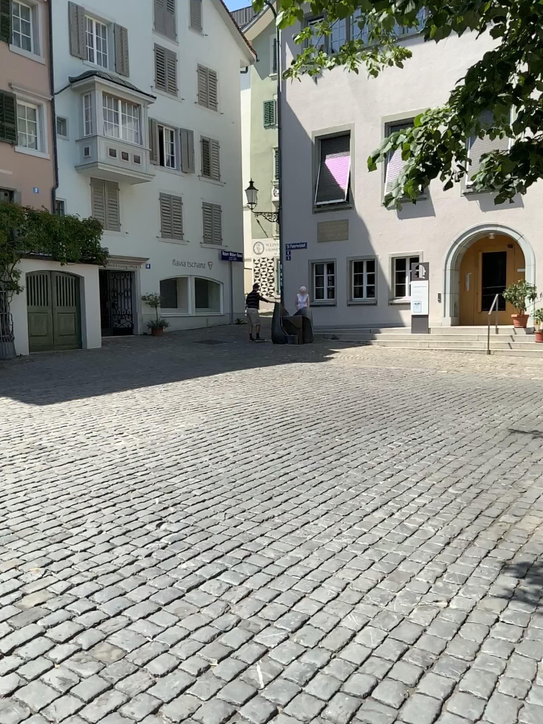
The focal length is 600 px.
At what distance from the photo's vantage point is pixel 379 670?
246cm

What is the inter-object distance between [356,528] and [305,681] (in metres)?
1.61

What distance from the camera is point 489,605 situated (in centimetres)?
292

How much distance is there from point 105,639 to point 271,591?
86cm

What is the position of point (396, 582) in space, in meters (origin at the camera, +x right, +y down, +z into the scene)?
(0.65, 1.17, 3.17)

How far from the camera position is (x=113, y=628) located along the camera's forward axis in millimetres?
2816

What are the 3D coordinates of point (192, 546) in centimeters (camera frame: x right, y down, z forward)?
(-50, 116, 376)

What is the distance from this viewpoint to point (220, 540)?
3.83 metres

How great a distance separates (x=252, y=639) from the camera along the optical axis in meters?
2.69

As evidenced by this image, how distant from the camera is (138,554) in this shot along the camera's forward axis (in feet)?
12.0

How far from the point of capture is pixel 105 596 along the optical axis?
312 cm

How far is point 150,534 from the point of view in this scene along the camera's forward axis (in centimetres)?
395

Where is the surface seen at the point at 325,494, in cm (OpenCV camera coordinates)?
(40, 104, 463)

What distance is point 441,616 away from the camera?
111 inches
